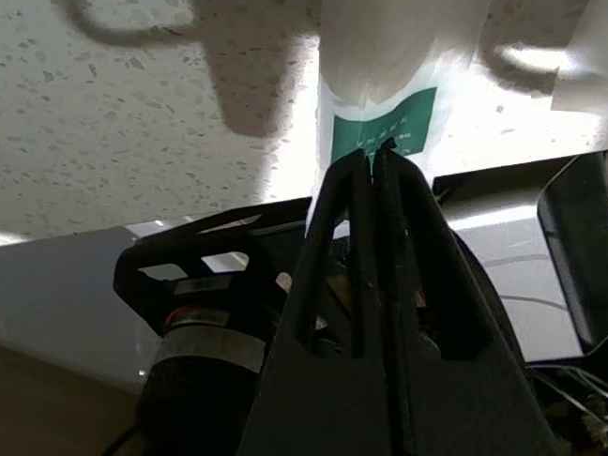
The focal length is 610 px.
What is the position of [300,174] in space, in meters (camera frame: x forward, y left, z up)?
(0.197, 0.001, 0.018)

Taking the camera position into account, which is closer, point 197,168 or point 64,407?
point 197,168

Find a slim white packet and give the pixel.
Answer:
(391, 42)

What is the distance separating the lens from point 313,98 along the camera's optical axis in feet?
0.529

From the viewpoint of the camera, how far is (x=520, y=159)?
17.8 centimetres

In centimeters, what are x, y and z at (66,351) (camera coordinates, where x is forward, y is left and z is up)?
(143.4, 55.1, -28.3)

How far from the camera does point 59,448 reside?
153.8 cm

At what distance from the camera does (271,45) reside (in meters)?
0.145

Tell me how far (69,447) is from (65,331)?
16.78 inches

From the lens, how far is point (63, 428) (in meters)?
1.553

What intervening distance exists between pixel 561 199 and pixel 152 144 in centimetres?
18.7

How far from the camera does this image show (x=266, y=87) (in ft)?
0.522

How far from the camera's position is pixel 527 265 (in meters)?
0.299

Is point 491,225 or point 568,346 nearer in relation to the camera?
point 491,225

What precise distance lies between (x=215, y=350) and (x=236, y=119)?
8.14 inches

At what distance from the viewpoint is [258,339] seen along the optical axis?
363 millimetres

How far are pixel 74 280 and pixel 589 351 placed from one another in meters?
0.897

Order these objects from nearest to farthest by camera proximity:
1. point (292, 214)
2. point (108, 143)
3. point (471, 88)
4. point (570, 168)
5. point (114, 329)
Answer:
point (471, 88), point (108, 143), point (570, 168), point (292, 214), point (114, 329)
